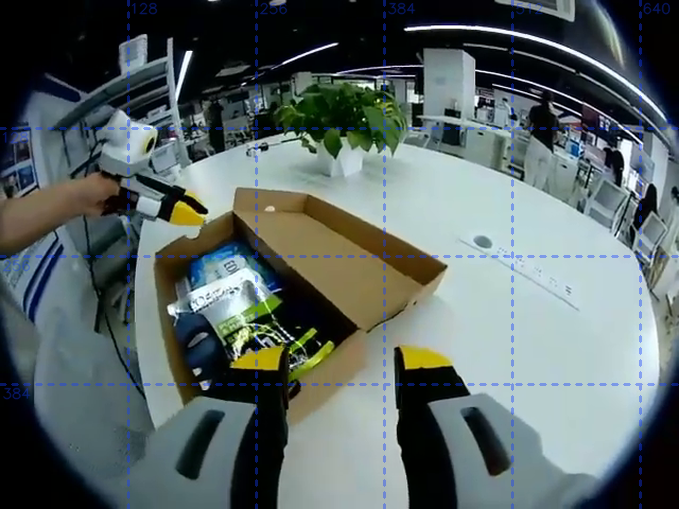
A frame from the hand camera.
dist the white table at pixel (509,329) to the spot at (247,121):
6.18 metres
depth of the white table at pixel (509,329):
0.22 metres
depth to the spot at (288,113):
0.54 metres
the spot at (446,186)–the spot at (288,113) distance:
0.50 metres
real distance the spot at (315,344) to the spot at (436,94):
5.80 metres
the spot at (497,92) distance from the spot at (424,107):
2.24 metres
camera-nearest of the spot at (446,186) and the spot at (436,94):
the spot at (446,186)
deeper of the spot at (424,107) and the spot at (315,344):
the spot at (424,107)
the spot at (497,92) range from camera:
3.61 metres
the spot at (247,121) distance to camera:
4.67 metres
